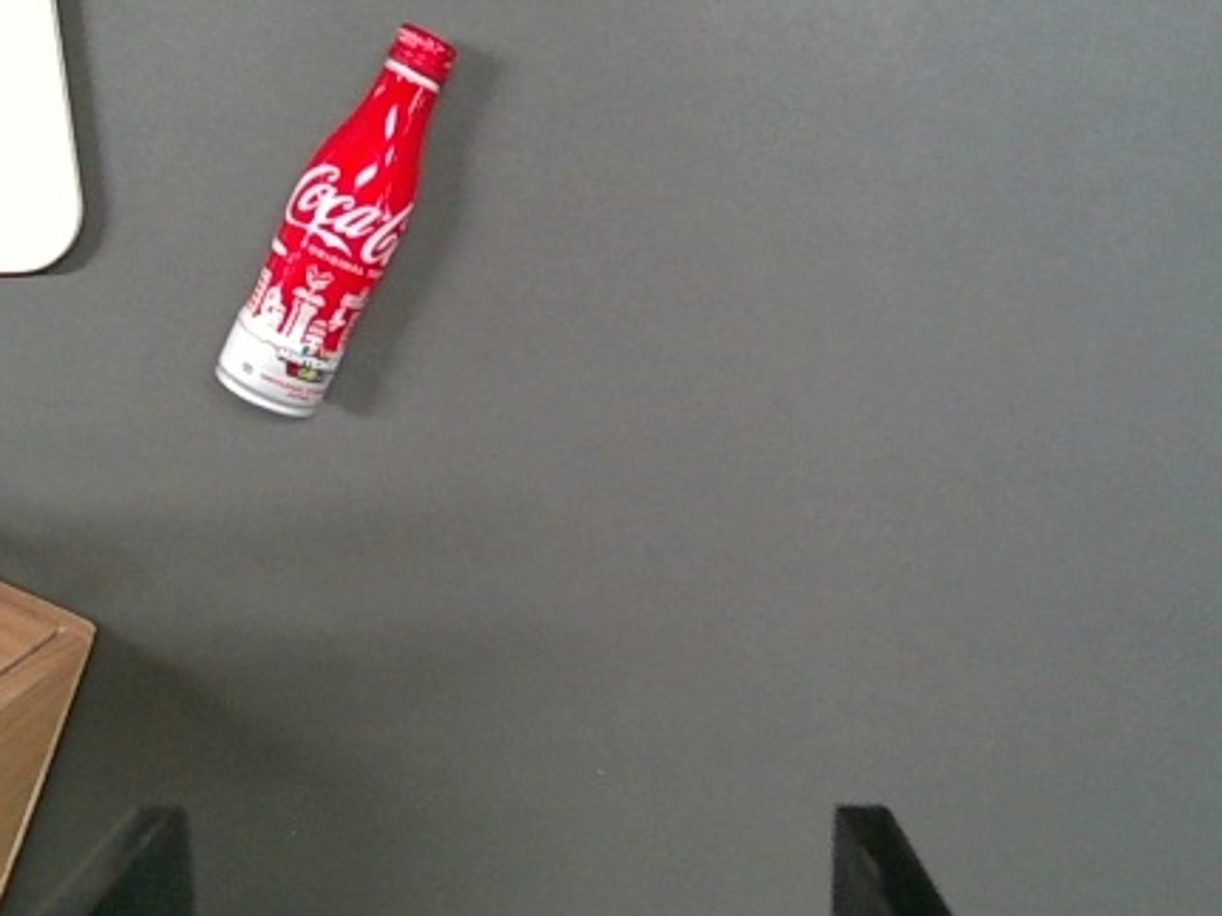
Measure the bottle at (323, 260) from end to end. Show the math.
Real span ~ 18.6 cm
Edge pixels: (255, 401), (433, 34)
Span in the image = sqrt((433 - 255)**2 + (401 - 34)**2) = 408 px
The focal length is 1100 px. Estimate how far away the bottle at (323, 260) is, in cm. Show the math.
Depth = focal length * real span / span in the image = 1100 * 18.6 / 408 = 50.1 cm
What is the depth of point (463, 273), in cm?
54.1
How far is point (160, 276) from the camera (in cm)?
55.1
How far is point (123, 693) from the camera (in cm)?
60.7
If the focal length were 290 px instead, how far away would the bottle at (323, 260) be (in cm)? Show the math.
Depth = focal length * real span / span in the image = 290 * 18.6 / 408 = 13.2 cm
